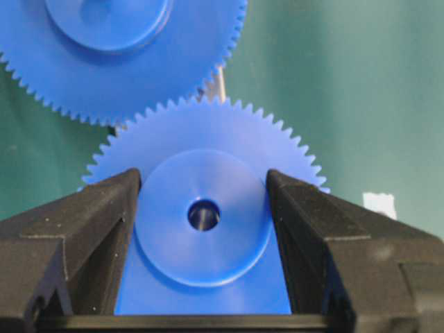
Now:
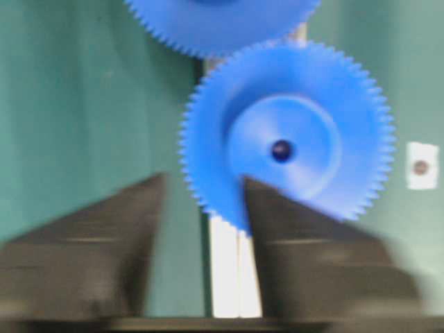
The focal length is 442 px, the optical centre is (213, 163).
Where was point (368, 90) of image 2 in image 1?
moved
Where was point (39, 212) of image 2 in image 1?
out of view
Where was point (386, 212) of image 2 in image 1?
hidden
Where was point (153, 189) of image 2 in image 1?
on the gripper
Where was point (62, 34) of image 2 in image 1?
out of view
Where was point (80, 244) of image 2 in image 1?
on the gripper
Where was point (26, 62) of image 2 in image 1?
out of view
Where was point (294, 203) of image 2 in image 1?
on the gripper
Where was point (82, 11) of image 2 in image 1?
out of view
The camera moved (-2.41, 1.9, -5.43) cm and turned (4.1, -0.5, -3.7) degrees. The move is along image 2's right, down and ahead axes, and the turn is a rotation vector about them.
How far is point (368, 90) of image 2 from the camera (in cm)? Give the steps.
Same point in image 1: it moved, so can't triangulate
Estimated depth ≈ 18.0 cm
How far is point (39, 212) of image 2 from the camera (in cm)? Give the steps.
Same point in image 1: out of view, so can't triangulate
Estimated depth ≈ 29.3 cm
